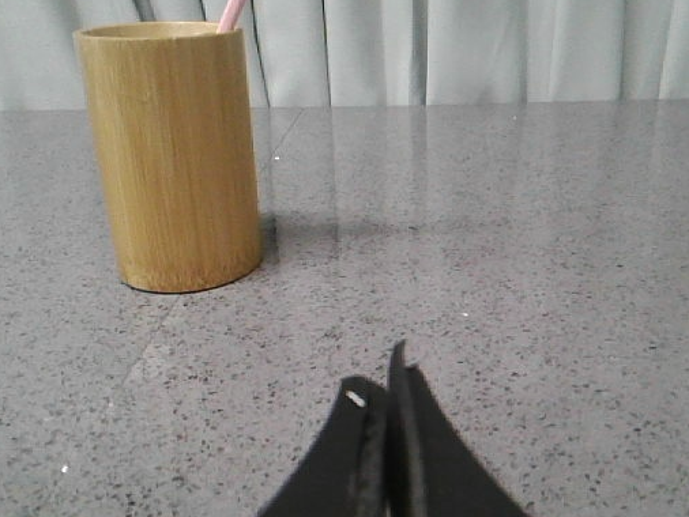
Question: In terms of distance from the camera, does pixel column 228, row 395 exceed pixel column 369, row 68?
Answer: no

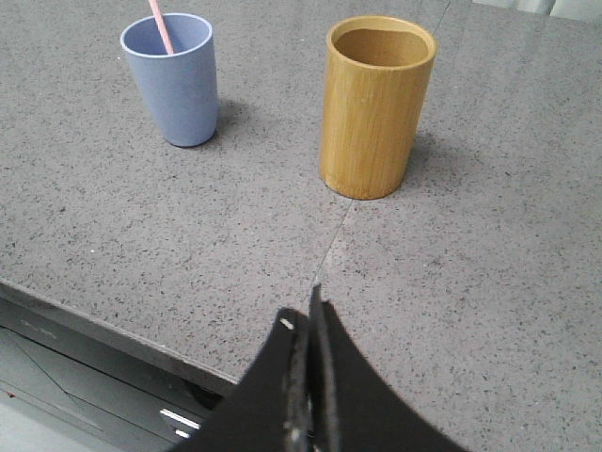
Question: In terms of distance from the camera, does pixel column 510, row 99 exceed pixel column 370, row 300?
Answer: yes

